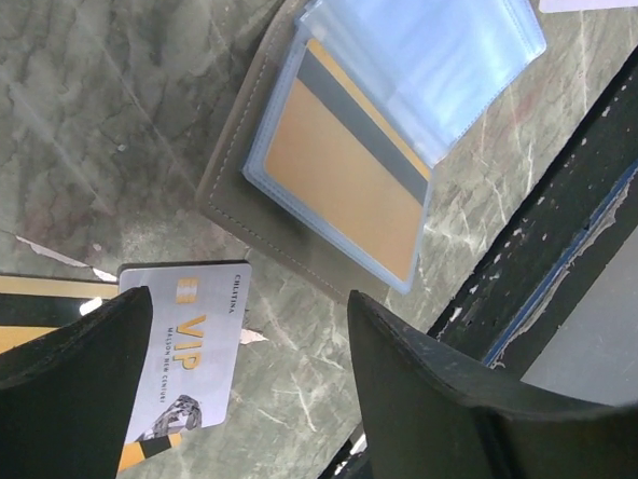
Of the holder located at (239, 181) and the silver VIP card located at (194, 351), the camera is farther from the silver VIP card.
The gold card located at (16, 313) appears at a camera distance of 5.8 inches.
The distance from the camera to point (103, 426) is 4.0 inches.
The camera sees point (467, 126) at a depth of 8.4 inches.
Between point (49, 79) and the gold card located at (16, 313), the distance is 3.1 inches.
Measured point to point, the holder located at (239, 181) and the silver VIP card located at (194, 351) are 3.6 inches apart.
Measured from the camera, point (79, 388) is 3.4 inches away.
